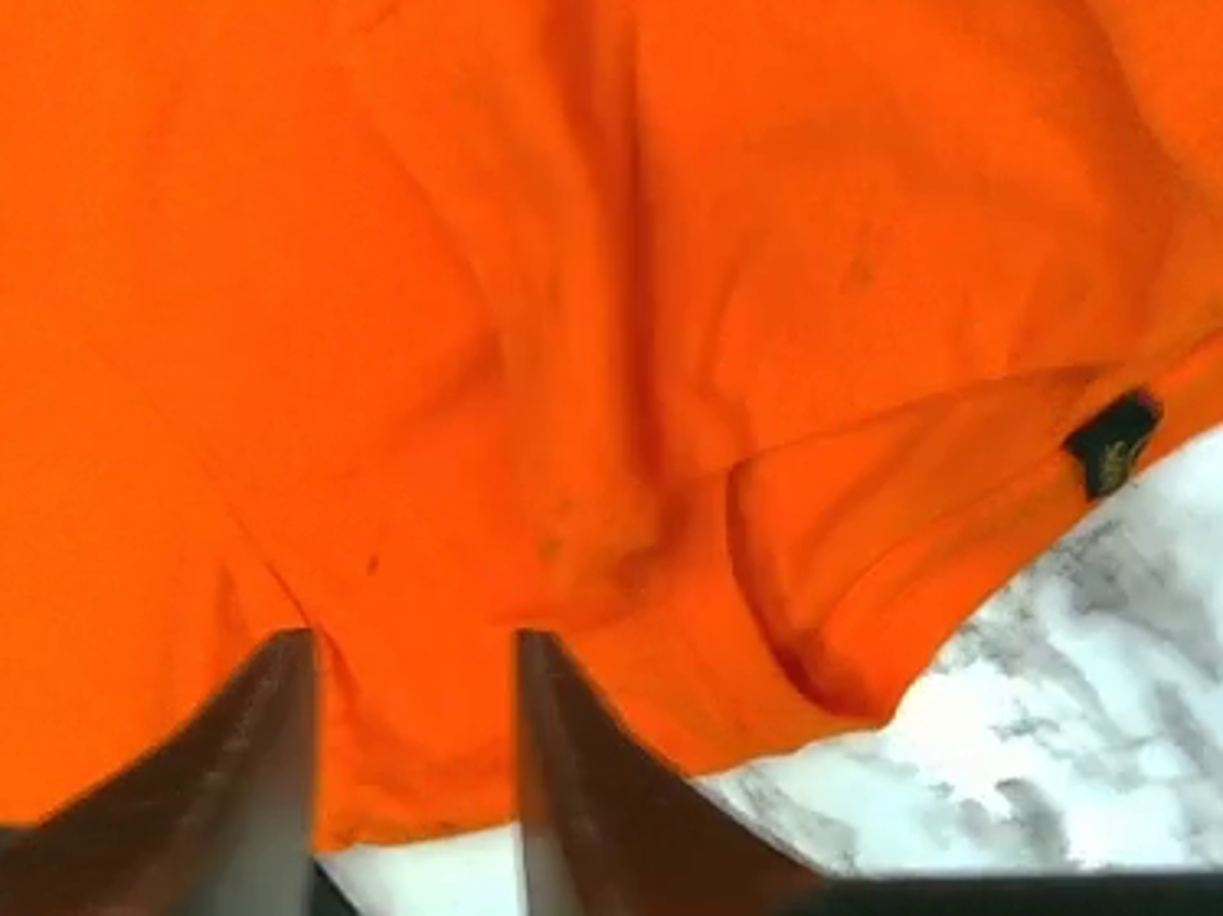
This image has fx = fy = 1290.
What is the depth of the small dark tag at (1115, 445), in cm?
21.7
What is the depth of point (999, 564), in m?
0.260
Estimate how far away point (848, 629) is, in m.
0.276
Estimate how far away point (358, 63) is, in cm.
28.9
